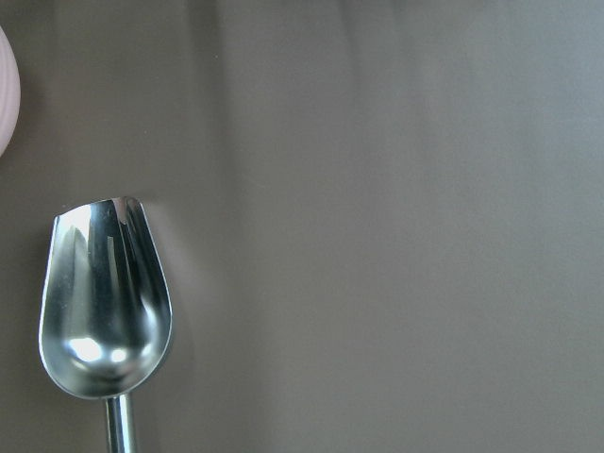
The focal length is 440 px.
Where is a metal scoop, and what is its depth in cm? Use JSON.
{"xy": [106, 320], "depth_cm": 32.3}
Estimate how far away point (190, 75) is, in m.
0.355
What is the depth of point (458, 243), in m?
0.342
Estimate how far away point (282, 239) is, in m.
0.347
